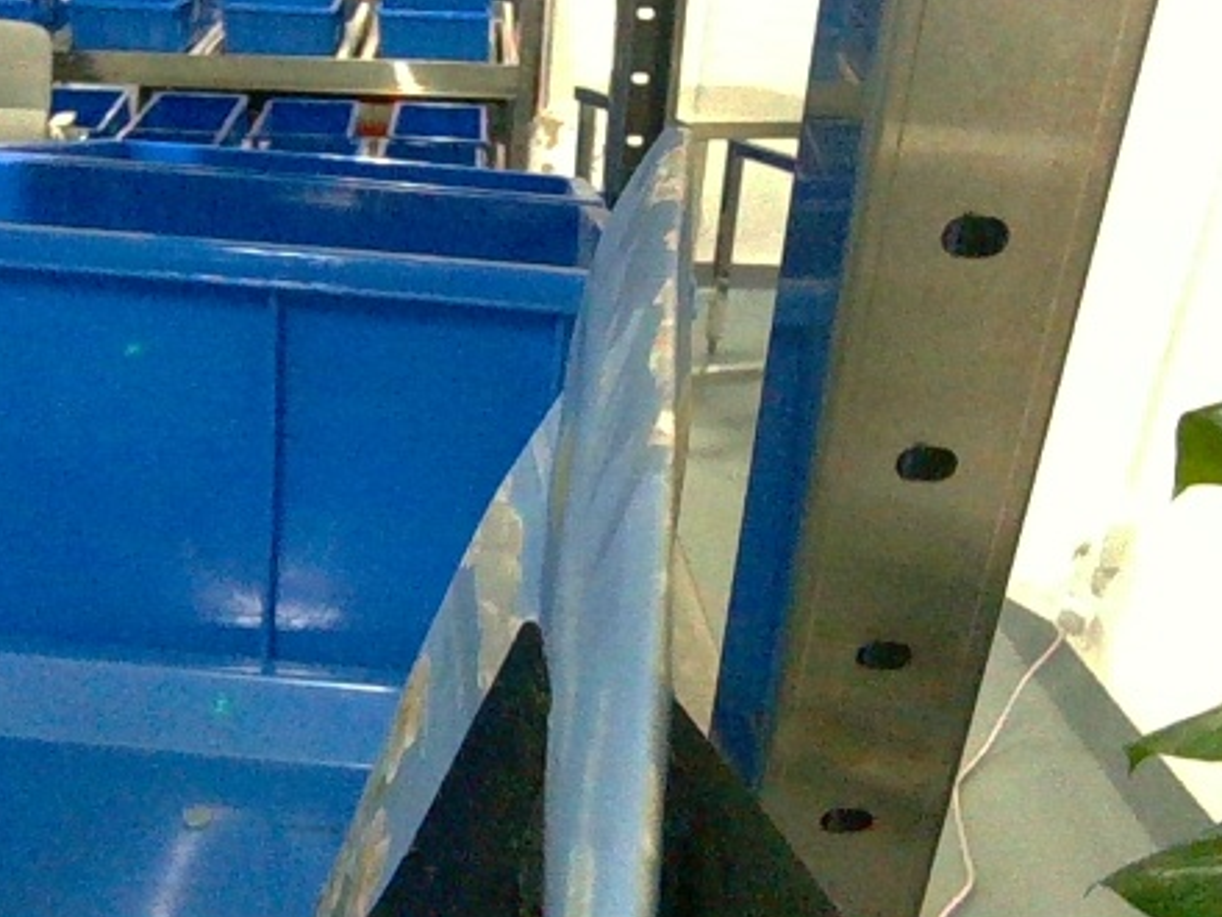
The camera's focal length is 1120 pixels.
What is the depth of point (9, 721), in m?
0.41
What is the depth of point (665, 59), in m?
0.82
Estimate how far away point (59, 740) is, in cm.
41.0
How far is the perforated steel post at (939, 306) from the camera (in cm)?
23.6
